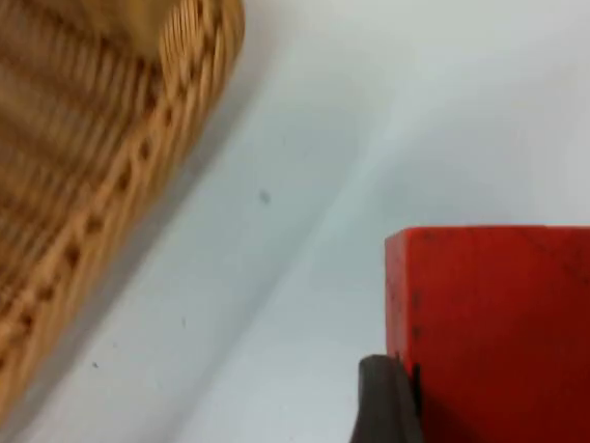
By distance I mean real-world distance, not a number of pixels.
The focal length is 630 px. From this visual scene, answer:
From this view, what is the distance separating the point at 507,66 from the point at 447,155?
0.04 metres

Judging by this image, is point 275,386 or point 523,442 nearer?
point 523,442

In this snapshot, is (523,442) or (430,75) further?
(430,75)

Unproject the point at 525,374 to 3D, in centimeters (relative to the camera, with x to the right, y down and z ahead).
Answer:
(3.8, 2.5, 10.5)

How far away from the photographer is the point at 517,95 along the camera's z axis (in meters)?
0.25

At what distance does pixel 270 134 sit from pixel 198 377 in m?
0.10

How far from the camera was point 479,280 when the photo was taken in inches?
4.26

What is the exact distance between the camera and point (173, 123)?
0.18 metres

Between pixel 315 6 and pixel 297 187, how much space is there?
7.5cm

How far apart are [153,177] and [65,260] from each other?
0.113 feet

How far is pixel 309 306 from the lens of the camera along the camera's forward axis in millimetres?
242

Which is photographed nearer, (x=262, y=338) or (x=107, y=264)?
(x=107, y=264)

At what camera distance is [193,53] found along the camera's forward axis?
0.19m

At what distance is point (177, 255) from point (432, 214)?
101 mm

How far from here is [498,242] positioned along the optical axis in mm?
110

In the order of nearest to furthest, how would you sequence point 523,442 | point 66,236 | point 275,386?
point 523,442 → point 66,236 → point 275,386

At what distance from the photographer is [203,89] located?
18.7 centimetres

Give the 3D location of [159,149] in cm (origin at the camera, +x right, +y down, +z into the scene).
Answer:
(-4.0, -2.1, 18.5)

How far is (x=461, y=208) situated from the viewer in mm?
247

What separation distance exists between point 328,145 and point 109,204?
0.10 metres

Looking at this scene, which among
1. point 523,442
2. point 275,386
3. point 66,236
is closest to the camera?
point 523,442

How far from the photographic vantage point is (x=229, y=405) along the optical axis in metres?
0.24

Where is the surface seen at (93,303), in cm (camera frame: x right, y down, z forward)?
(-7.7, 3.2, 24.4)
